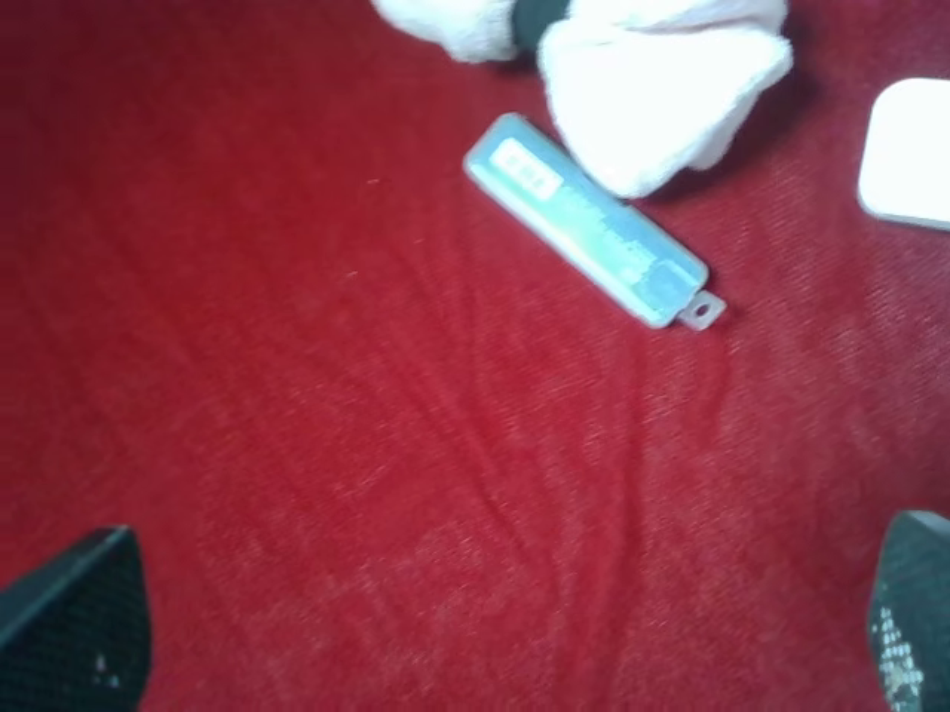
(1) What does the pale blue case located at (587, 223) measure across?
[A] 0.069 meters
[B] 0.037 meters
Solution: B
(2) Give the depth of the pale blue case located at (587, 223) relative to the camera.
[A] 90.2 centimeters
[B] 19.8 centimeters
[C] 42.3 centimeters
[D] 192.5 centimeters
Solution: C
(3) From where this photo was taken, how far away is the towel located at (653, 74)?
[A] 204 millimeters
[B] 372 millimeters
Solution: B
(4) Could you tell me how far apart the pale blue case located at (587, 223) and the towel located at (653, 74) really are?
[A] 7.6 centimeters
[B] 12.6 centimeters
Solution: A
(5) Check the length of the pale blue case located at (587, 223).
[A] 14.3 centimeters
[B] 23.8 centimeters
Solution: A
